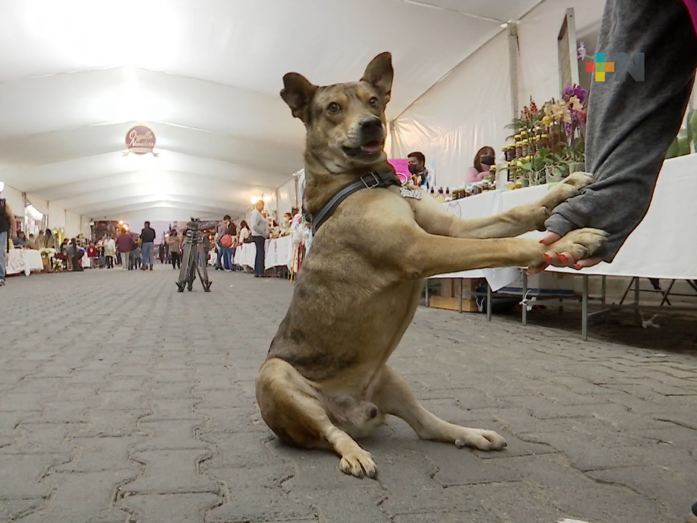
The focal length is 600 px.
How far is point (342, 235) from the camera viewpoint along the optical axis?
238 centimetres

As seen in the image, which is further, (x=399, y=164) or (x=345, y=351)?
(x=399, y=164)

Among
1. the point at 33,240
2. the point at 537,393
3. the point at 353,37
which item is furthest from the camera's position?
the point at 33,240

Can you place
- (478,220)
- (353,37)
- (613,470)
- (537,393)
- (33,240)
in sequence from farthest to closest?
(33,240) → (353,37) → (537,393) → (478,220) → (613,470)

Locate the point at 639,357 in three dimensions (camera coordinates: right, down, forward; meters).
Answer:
(2.18, 0.72, 4.49)

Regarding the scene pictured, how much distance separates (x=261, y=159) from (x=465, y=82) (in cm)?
1092

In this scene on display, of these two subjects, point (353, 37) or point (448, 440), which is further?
point (353, 37)

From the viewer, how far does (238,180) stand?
25.4 m

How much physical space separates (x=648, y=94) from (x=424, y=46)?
8.95 m

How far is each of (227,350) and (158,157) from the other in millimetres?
19822

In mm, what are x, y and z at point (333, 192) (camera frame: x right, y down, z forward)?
(-66, -297, 2574)

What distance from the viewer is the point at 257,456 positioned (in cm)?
235

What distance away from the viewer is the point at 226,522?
5.73 ft

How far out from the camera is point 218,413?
119 inches

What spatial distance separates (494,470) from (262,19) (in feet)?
29.6

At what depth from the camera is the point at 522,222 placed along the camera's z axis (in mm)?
2424

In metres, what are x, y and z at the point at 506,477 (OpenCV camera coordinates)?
(0.55, 0.75, 2.08)

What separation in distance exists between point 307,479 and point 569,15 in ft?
22.0

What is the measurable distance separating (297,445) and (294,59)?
987cm

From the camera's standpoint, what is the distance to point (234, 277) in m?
19.3

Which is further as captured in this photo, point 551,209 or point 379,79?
point 379,79

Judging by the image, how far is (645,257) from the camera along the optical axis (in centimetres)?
431

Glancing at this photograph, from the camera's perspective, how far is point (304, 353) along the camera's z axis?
243cm
